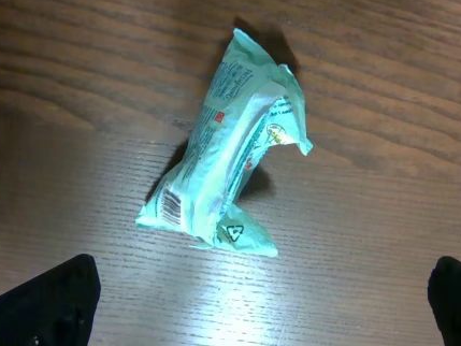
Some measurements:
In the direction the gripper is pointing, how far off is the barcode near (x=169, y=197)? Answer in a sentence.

The approach depth from the fingertips to the barcode near (x=169, y=197) is about 8.3 cm.

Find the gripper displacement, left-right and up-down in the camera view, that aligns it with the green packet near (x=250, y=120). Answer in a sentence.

The sideways and vertical offset from the gripper's axis to the green packet near (x=250, y=120) is 0.5 cm left and 1.2 cm up.

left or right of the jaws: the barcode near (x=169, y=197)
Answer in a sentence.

Aligning the TCP with the barcode near (x=169, y=197) requires a shift to the left.

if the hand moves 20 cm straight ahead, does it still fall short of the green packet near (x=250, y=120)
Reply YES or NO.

NO

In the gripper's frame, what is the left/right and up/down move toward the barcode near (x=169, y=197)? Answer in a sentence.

To line the gripper up with the barcode near (x=169, y=197) in its own frame, it should move 4.8 cm left and 2.9 cm down.

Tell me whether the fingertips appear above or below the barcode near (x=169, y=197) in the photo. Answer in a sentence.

The fingertips appear below the barcode near (x=169, y=197) in the photo.

